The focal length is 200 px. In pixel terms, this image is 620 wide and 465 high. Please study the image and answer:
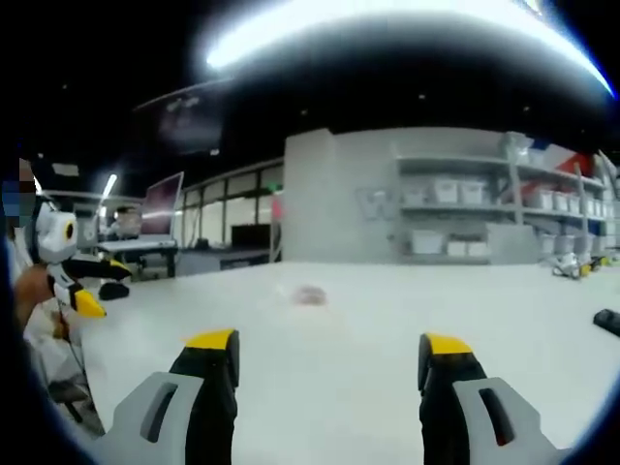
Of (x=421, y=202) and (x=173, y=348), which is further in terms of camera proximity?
(x=421, y=202)

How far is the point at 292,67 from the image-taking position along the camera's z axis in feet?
6.419

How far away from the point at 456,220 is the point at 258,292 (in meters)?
3.083

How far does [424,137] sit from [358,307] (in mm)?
3418

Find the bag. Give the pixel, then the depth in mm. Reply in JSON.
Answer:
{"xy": [310, 294], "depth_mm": 445}

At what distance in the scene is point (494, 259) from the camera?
38.25 inches

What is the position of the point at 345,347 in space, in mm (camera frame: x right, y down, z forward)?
(29, 141, 245)

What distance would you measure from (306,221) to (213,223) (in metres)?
2.588

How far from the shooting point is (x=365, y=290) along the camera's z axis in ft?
1.884

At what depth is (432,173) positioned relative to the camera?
2.620 meters

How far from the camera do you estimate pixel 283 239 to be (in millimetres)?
3491

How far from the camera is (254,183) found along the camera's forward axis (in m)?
4.152

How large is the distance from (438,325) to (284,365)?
254mm

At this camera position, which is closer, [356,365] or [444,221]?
[356,365]

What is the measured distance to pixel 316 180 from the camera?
131.55 inches

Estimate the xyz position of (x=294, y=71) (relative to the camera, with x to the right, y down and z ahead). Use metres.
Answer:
(-0.379, -2.274, 2.040)

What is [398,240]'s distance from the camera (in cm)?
287.3

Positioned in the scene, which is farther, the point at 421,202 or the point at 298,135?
the point at 298,135
